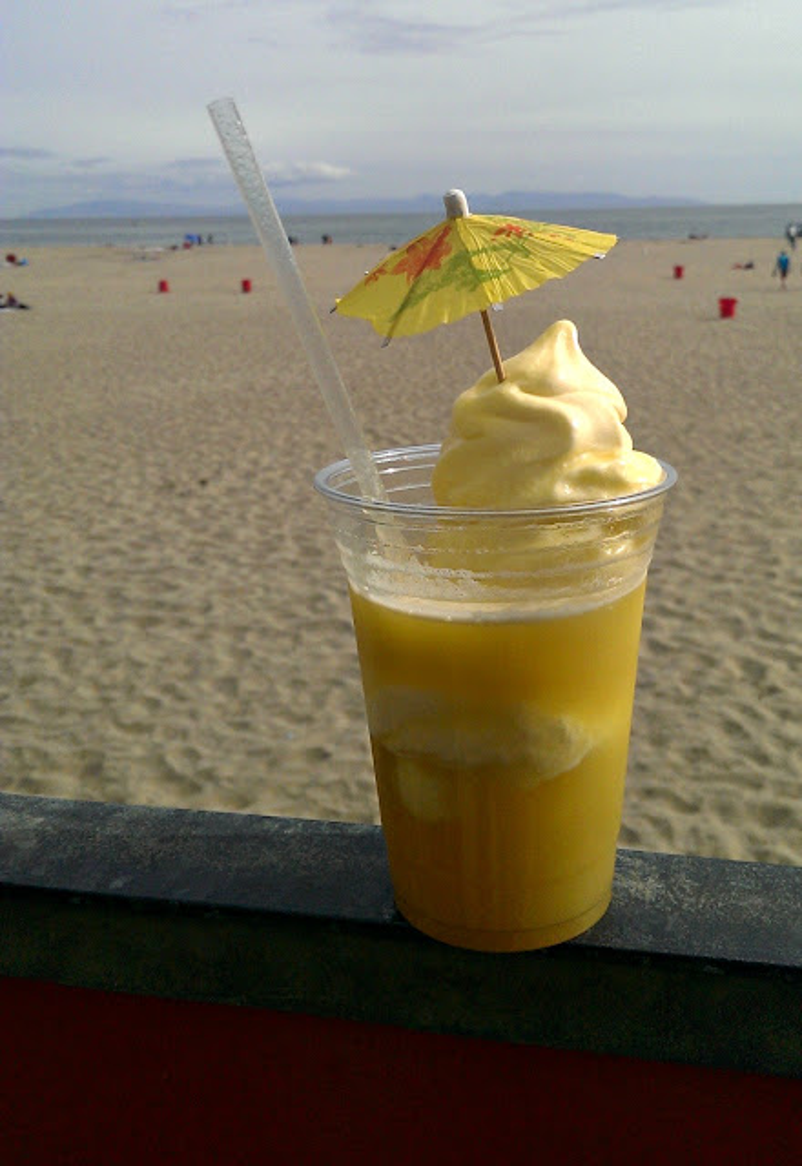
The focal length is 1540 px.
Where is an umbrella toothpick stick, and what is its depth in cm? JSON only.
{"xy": [462, 212], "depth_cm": 40.6}
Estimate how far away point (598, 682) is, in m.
0.417
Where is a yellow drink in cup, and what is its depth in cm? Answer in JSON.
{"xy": [494, 695], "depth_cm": 40.7}
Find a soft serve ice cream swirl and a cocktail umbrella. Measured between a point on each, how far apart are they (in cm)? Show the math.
Soft serve ice cream swirl: at (542, 434), depth ≈ 41.5 cm
Cocktail umbrella: at (467, 270), depth ≈ 39.4 cm
Offset across the image ≈ 4.5 cm
Depth offset = 41.5 - 39.4 = 2.1 cm
Straight-line distance = sqrt(offset across the image^2 + depth offset^2) = sqrt(4.5^2 + 2.1^2) = 5.0 cm
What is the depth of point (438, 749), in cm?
41.9
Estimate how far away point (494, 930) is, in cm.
43.8
